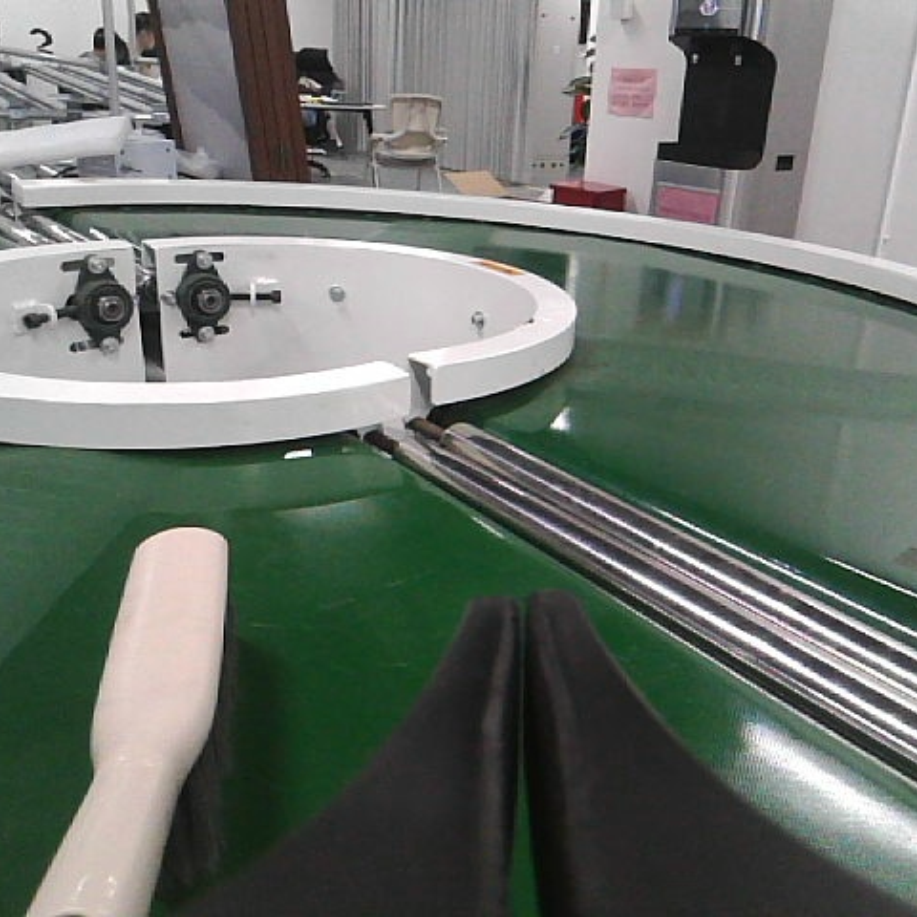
Question: In the direction the fingers point, how far is the broom at [142, 709] ahead of the jaws?
Answer: 0.140 m

Question: you need to point at the broom at [142, 709] - up or down in your camera picture?
Answer: down

Question: Looking at this frame, should the TCP go left to align with the broom at [142, 709]? (Y/N)
Answer: Y

